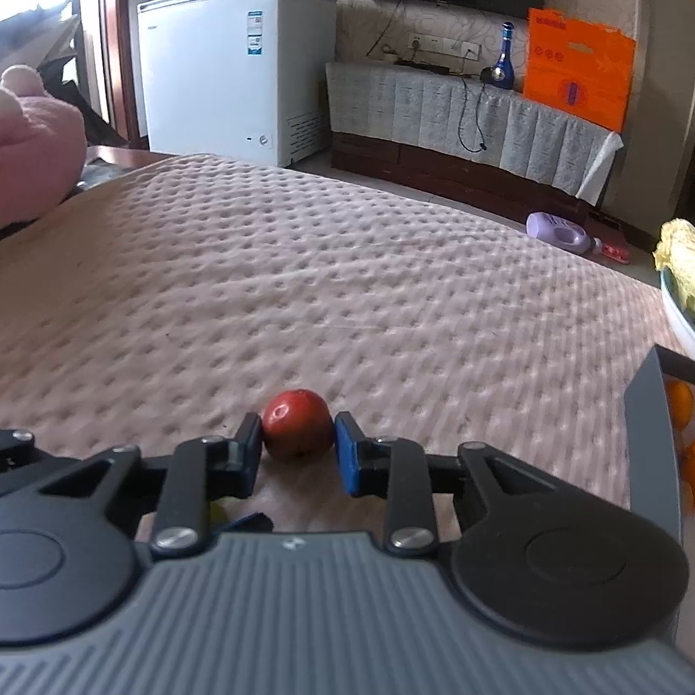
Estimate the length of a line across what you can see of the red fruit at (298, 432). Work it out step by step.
Real size: about 2.6 cm
Opposite edges: (292, 390), (302, 456)
Size in pixels = sqrt((302 - 292)^2 + (456 - 390)^2) = 67 px
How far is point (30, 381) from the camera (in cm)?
19.5
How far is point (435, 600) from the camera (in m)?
0.04
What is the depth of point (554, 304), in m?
0.26
